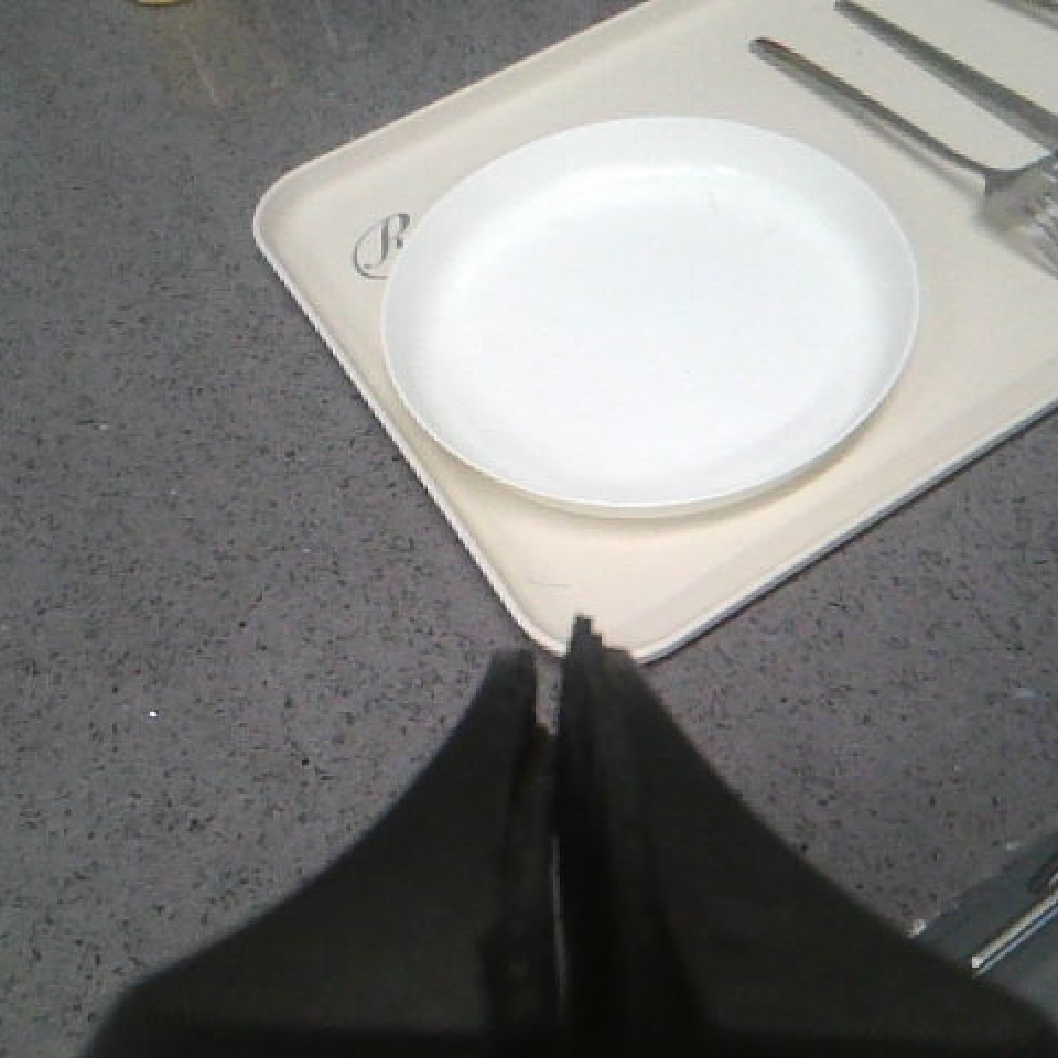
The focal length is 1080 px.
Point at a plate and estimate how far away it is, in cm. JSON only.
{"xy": [646, 314], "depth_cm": 38.9}
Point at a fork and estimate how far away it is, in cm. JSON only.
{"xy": [1023, 197], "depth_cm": 38.3}
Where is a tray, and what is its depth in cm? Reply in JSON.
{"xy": [1010, 342], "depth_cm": 36.4}
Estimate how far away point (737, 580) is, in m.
0.322
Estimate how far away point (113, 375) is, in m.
0.408
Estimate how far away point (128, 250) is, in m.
0.450
